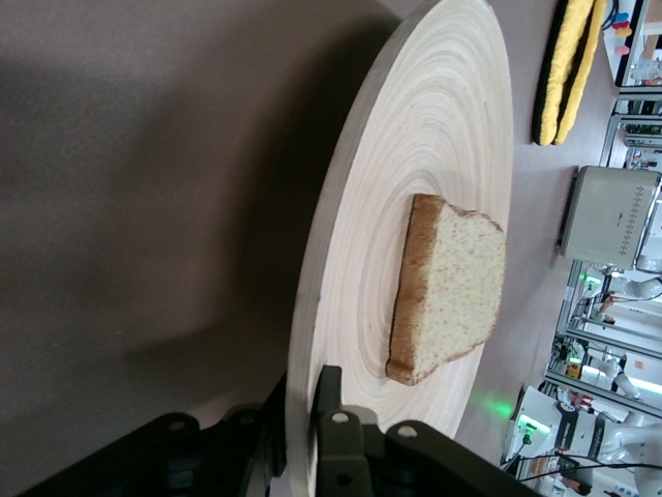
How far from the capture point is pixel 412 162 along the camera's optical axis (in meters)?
0.23

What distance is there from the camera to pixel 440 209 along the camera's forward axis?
23.9 centimetres

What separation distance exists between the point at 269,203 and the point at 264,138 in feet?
0.09

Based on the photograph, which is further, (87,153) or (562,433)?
(562,433)

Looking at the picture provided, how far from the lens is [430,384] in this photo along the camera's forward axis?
12.58 inches

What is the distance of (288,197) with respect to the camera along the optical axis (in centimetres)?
17.8

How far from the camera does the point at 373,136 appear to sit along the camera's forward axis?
0.17 metres

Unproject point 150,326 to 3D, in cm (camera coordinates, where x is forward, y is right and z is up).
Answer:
(13.9, -6.4, -2.6)

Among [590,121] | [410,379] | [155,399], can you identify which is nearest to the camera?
[155,399]

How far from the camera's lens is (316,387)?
0.13 metres

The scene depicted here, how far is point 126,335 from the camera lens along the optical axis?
0.436ft

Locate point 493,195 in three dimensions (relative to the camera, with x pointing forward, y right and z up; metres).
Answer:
(0.332, 0.133, 0.048)

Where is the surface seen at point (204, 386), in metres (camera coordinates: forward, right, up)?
(0.163, -0.053, -0.055)

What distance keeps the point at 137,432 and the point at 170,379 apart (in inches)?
1.60

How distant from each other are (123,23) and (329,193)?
0.07 meters

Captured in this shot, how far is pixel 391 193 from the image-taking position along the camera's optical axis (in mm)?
220

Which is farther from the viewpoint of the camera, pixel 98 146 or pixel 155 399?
pixel 155 399

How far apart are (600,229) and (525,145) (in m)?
0.63

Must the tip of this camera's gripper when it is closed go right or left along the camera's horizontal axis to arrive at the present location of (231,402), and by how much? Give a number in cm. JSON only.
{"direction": "left", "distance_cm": 3.5}

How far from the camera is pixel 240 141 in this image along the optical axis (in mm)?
152

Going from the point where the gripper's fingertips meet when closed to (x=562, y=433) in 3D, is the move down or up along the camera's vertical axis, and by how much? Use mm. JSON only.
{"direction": "down", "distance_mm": 408}

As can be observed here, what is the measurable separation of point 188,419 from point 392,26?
0.703 feet

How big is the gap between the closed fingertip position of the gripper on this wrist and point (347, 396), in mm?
56

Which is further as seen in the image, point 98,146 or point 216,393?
point 216,393

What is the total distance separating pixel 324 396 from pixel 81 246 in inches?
3.47

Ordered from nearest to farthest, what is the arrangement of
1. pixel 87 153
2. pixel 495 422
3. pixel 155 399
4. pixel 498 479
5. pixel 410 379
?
pixel 498 479, pixel 87 153, pixel 155 399, pixel 410 379, pixel 495 422

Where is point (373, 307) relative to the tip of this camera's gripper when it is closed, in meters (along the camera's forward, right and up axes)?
(0.066, 0.033, 0.031)
